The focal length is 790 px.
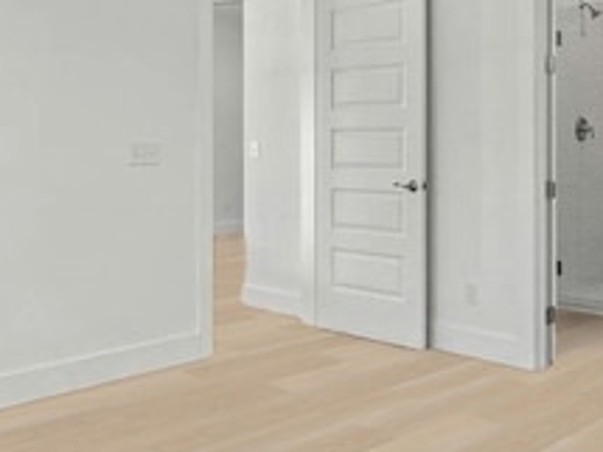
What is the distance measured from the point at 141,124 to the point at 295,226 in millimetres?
1639

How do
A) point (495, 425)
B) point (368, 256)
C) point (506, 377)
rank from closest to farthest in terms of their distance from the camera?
1. point (495, 425)
2. point (506, 377)
3. point (368, 256)

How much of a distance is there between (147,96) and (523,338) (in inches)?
91.0

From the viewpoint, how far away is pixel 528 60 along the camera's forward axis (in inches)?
154

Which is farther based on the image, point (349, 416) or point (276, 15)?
point (276, 15)

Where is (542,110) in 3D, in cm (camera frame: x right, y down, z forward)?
(126, -60, 397)

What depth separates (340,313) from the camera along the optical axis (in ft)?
16.2

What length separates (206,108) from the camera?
169 inches

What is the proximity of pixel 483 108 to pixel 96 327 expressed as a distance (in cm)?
228

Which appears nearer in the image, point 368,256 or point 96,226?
point 96,226

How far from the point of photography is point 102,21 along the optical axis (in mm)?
3875

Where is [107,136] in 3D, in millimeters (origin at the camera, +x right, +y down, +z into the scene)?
(-941, -457, 3964)

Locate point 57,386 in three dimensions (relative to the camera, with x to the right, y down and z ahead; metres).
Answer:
(-1.12, 0.73, 3.89)

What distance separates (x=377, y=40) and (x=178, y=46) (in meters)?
1.18

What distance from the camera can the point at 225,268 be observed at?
7.34 m

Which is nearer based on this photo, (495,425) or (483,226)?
(495,425)

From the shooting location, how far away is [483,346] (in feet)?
14.1

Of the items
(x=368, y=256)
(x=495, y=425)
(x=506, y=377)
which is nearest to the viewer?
(x=495, y=425)

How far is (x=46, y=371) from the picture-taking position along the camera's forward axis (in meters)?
3.85

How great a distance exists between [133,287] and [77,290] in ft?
0.97

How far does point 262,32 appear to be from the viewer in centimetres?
561

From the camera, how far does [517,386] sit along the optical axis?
149 inches

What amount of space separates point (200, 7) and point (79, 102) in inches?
33.4
